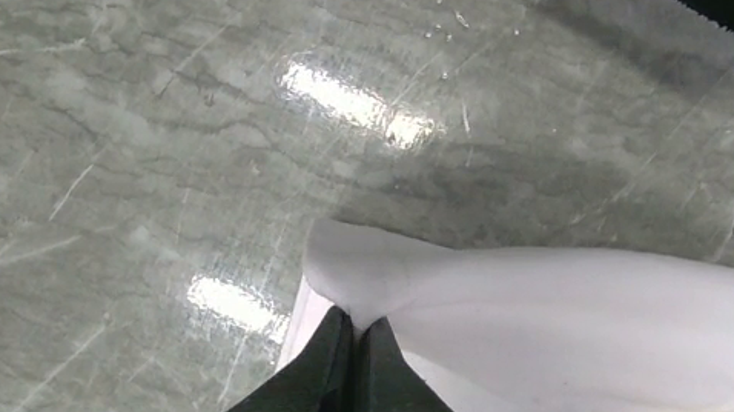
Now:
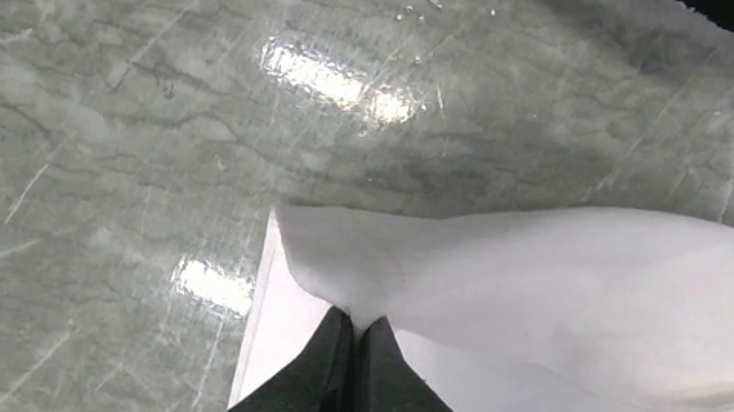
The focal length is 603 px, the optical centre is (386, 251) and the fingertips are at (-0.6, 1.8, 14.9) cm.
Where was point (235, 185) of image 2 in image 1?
[269, 188]
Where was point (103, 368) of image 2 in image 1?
[135, 360]
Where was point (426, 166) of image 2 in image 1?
[450, 175]
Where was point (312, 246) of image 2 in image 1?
[329, 249]
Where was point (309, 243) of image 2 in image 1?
[328, 247]
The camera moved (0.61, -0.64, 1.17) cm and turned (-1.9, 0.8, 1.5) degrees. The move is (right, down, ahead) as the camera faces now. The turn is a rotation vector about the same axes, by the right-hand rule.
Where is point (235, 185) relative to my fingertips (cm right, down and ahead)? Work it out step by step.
Match in image 1: (269, 188)
Lens distortion: small
Corrected for the turn = (269, 188) rotated by (1.9, -0.8, -1.5) degrees = (258, 171)
Shift in x = 258 − 235 = 23 px
Pixels from centre = 258 − 386 = -128 px
Depth = (focal length × move right − pixels from centre × move ahead) / shift = (603 × 0.61 − (-128) × 1.17) / 23 = (367.83 − (-149.76)) / 23 = 517.59 / 23 = 22.5 cm
Right of the camera = (x − centre x) × depth / focal length = (235 − 386) × 22.5 / 603 = -5.6 cm
Down from the camera = (y − centre y) × depth / focal length = (185 − 251) × 22.5 / 603 = -2.5 cm
From the fingertips = (right, down, depth) − fingertips = (-5.6, -2.5, 22.5) − (-0.6, 1.8, 14.9) = (-5.0, -4.3, 7.6) cm
Between the fingers? no
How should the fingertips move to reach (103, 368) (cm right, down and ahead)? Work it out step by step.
Match in image 1: (135, 360)
Lens distortion: small
Corrected for the turn = (135, 360) rotated by (1.9, -0.8, -1.5) degrees = (129, 347)
Shift in x = 129 − 103 = 26 px
Pixels from centre = 129 − 386 = -257 px
Depth = (focal length × move right − pixels from centre × move ahead) / shift = (603 × 0.61 − (-257) × 1.17) / 26 = (367.83 − (-300.69)) / 26 = 668.52 / 26 = 25.7 cm
Right of the camera = (x − centre x) × depth / focal length = (103 − 386) × 25.7 / 603 = -12.1 cm
Down from the camera = (y − centre y) × depth / focal length = (368 − 251) × 25.7 / 603 = 5.0 cm
From the fingertips = (right, down, depth) − fingertips = (-12.1, 5.0, 25.7) − (-0.6, 1.8, 14.9) = (-11.5, 3.2, 10.8) cm
Between the fingers? no
